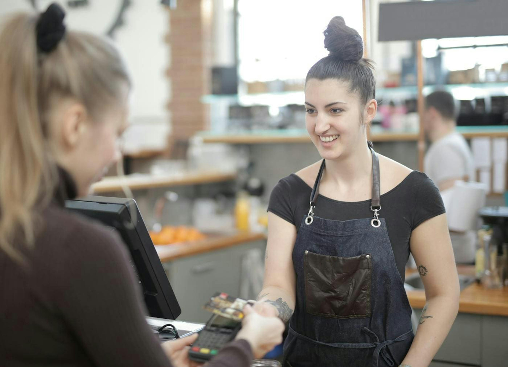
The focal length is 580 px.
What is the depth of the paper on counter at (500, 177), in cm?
407.0
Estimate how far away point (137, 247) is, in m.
1.438
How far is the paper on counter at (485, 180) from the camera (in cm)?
409.8
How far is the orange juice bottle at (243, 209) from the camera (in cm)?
465.6
